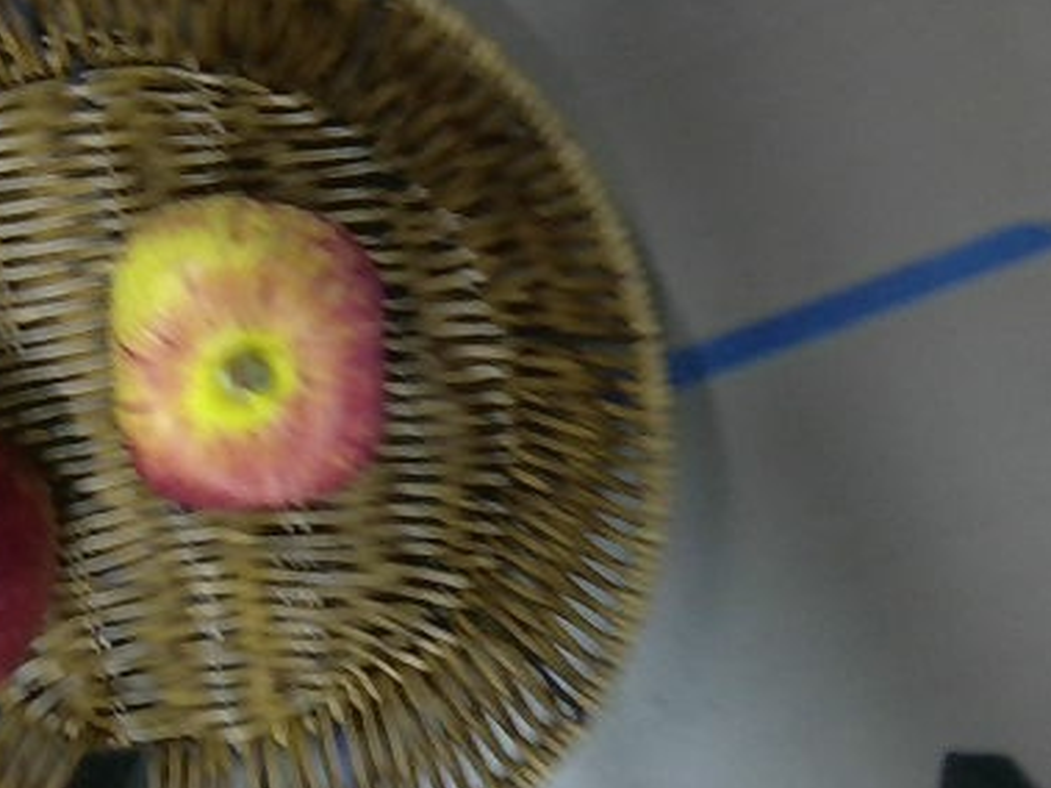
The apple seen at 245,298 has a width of 56 mm.
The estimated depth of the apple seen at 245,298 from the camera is 262 mm.
